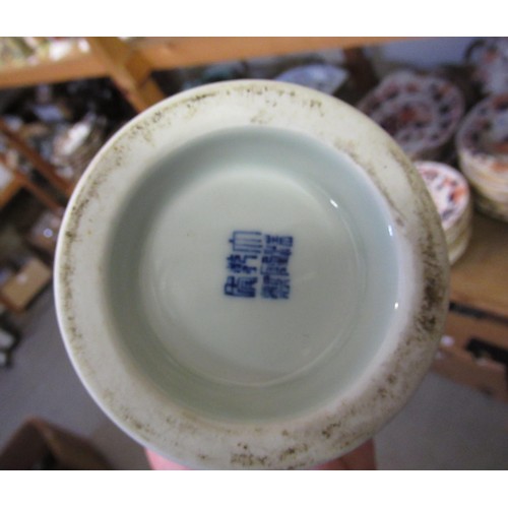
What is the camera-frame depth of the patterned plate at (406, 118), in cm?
31.8
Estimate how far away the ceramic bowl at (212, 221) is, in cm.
15.3
